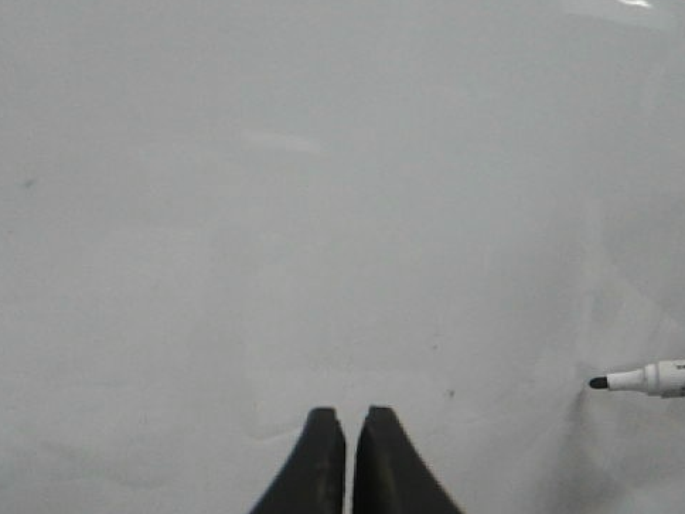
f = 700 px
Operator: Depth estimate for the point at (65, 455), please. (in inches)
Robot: About 7.3 in.
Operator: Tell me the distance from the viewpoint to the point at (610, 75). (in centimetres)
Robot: About 23.3 cm from the camera.
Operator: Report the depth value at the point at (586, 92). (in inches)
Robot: Depth: 9.1 in.
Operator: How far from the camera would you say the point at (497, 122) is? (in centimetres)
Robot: That's 21.7 cm.
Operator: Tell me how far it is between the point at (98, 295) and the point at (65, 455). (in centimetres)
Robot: About 4.5 cm, straight-line.
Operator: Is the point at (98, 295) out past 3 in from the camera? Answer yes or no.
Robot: yes
